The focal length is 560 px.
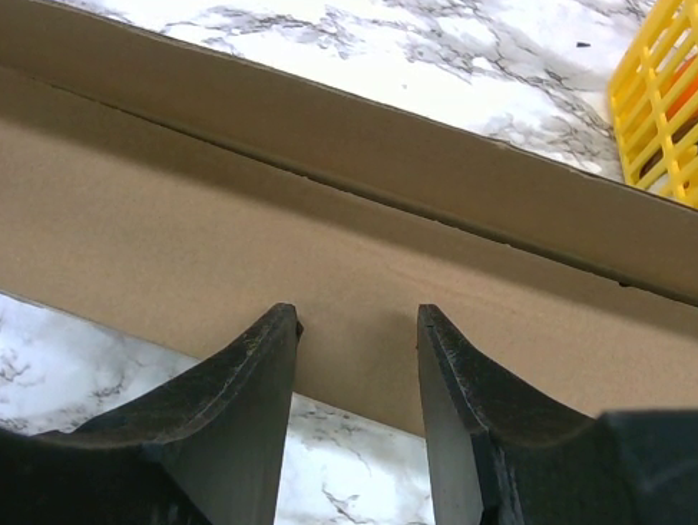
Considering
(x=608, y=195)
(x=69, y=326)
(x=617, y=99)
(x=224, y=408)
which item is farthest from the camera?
(x=617, y=99)

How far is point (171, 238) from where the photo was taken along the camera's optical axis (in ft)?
0.521

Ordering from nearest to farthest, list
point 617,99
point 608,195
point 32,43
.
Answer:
point 608,195 → point 32,43 → point 617,99

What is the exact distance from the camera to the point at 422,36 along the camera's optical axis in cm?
39.0

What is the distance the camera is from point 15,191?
0.519ft

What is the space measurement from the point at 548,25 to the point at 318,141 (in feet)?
1.094

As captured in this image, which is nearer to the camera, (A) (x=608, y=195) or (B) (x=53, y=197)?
(A) (x=608, y=195)

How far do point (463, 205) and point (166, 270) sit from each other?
8.2 cm

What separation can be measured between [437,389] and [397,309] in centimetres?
5.5

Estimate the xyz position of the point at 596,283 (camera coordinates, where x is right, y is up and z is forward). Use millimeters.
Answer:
(72, -6, 159)

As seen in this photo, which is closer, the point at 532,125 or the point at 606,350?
the point at 606,350

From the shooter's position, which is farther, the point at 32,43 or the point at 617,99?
the point at 617,99

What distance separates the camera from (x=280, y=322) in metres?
0.134

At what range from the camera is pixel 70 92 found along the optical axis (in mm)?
163

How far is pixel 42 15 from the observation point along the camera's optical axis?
12.5 centimetres

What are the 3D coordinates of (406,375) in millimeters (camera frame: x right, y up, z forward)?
(16, -31, 155)

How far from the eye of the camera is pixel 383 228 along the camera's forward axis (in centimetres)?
16.2

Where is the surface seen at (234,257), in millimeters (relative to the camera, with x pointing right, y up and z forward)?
(-32, 1, 159)

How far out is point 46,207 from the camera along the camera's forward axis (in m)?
0.158

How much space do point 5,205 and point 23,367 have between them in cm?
20.0

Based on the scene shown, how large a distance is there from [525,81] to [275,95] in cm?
30.8

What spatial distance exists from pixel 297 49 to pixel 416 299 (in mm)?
278

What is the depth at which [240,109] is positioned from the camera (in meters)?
0.138
